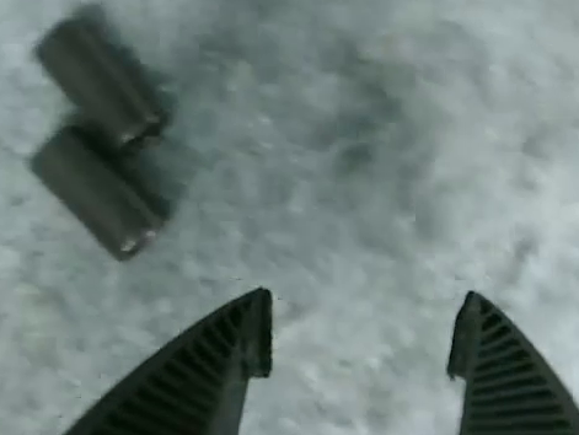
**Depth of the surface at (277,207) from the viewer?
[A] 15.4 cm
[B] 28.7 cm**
[A]

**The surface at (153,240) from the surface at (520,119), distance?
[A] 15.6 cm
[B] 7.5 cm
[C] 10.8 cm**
[C]

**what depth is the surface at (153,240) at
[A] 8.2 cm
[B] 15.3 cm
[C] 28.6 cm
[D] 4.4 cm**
[B]

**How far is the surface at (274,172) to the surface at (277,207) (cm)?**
1.0 cm

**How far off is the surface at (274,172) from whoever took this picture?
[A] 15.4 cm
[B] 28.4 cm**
[A]

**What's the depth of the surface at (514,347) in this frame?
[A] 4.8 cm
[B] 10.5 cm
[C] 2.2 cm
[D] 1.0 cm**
[B]

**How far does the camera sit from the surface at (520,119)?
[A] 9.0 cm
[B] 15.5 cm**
[B]

